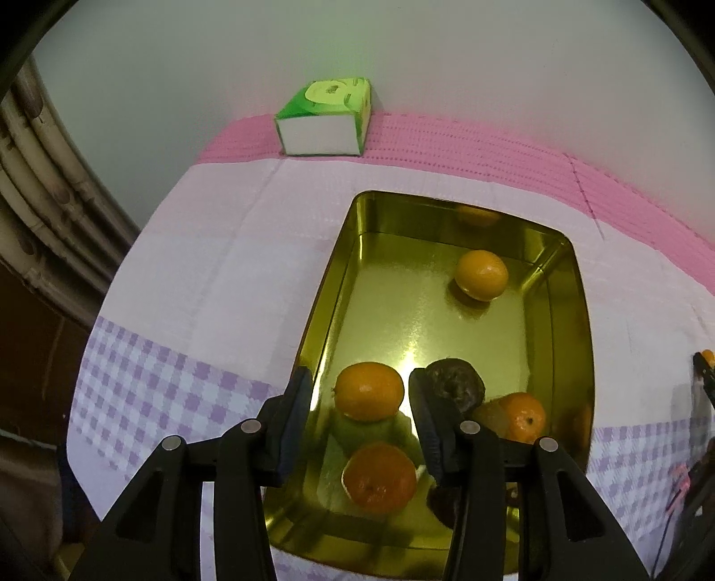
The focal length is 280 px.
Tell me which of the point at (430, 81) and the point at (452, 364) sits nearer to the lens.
The point at (452, 364)

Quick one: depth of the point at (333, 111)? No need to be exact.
24 centimetres

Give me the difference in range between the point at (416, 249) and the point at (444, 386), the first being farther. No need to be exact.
7 centimetres

